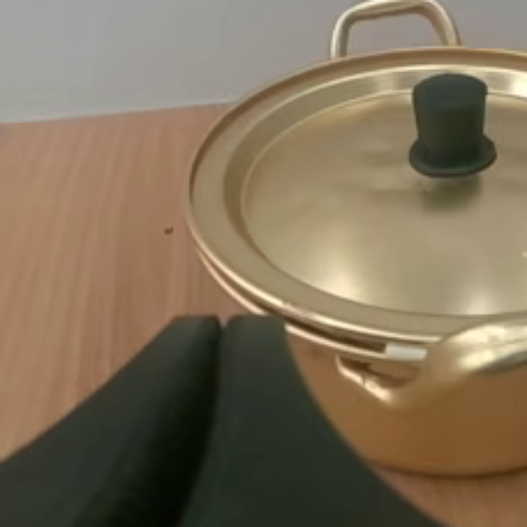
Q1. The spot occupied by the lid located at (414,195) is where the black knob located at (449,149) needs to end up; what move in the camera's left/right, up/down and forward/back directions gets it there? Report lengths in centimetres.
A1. Left: 1.1 cm, down: 1.4 cm, back: 0.7 cm

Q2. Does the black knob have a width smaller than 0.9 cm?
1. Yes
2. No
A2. 2. No

